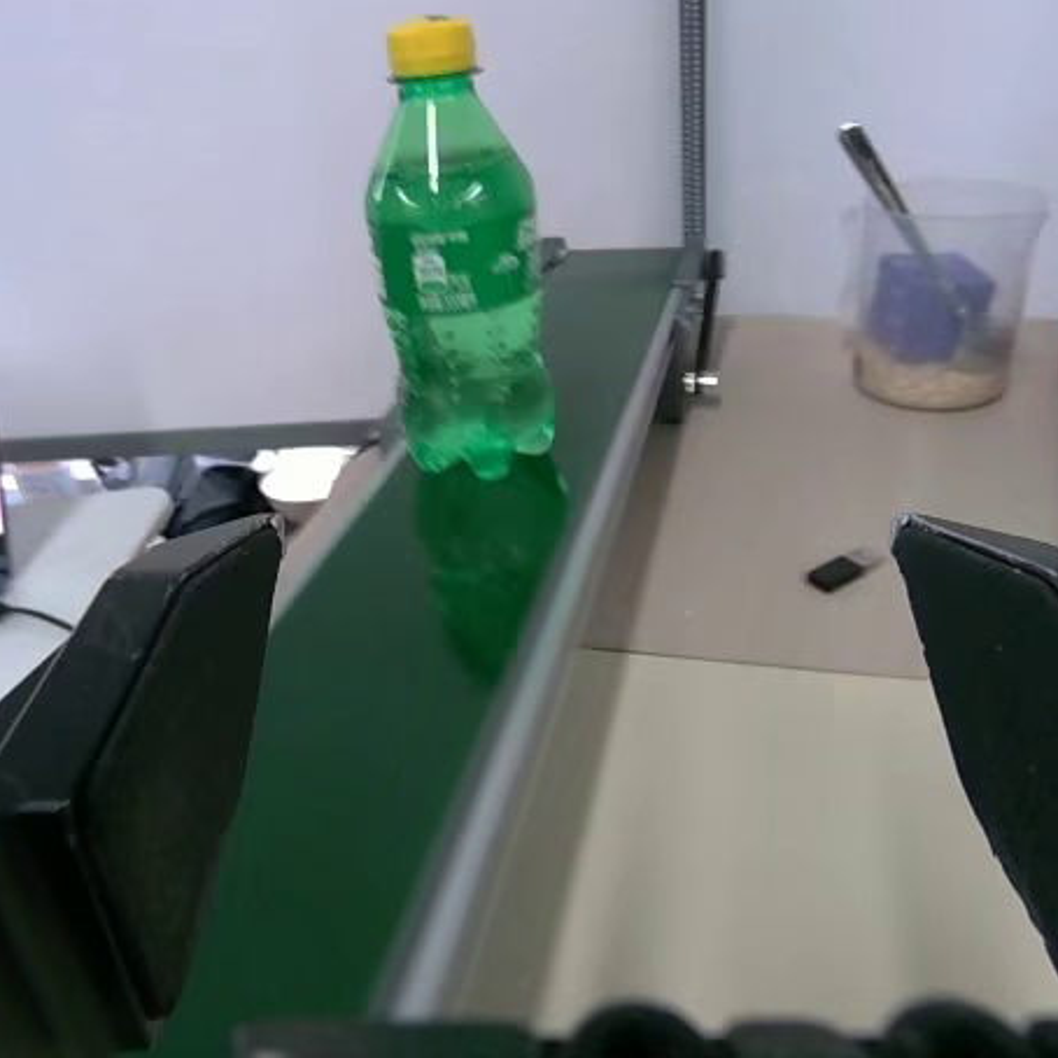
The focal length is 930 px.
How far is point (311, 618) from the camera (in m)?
0.293
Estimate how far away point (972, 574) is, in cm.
8.9
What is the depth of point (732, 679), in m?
0.353
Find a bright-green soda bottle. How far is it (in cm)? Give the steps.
Location: (453, 213)
Endpoints: (417, 19), (499, 476)
Apparent size = sqrt((499 - 417)^2 + (476 - 19)^2) = 464 px
Physical size: about 16.9 cm
Depth = focal length * physical size / apparent size = 930 * 16.9 / 464 = 33.9 cm
